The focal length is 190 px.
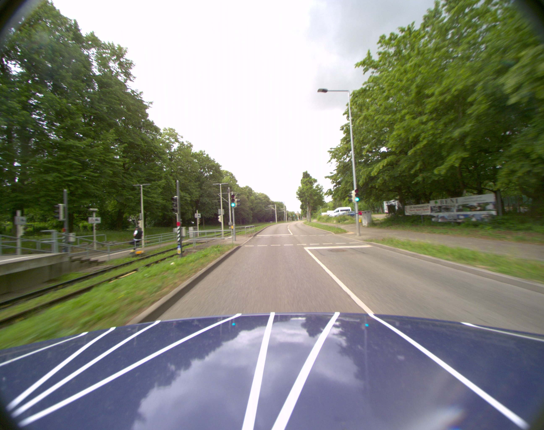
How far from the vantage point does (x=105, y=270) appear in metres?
9.04

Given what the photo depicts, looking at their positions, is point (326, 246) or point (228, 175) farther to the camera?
point (228, 175)

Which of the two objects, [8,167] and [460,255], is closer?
[460,255]

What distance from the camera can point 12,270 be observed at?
19.7ft

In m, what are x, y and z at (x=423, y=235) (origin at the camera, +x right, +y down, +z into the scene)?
(9.00, 1.11, 11.46)

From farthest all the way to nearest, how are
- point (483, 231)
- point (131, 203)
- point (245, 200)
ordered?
1. point (245, 200)
2. point (131, 203)
3. point (483, 231)

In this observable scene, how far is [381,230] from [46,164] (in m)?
27.3

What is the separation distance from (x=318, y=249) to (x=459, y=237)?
7.08 metres

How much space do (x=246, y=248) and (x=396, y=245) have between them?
7.30 meters

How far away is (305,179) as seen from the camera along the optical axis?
38.6m

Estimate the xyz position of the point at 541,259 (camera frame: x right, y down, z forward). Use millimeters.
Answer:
(7722, 1225, 5496)

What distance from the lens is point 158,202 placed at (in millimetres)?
23763

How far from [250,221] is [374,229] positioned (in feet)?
190

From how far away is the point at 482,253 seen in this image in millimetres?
6692

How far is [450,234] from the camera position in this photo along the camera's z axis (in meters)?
10.7

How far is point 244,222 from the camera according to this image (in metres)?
71.7

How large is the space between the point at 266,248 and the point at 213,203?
1217 inches

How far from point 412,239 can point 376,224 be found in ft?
33.4

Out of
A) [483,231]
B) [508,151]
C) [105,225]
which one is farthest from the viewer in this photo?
[105,225]

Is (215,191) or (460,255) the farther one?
(215,191)

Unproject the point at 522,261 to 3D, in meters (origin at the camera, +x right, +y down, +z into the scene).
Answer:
(7.21, 1.27, 5.53)

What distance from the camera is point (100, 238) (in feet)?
63.3

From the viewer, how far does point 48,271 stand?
7.56m
